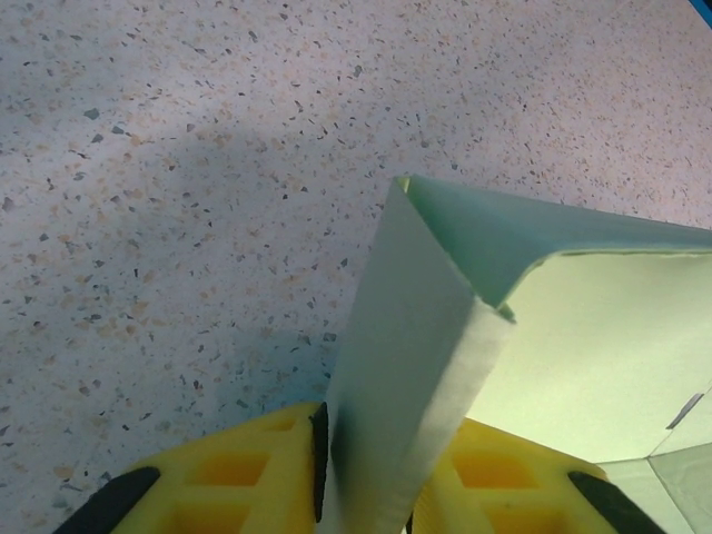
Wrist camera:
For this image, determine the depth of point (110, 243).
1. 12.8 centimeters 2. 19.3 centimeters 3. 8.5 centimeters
1. 12.8 centimeters

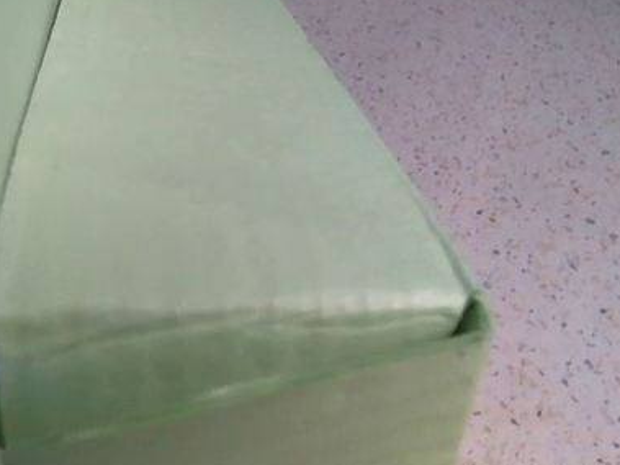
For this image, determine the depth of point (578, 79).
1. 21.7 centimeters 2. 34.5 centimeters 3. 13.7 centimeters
2. 34.5 centimeters

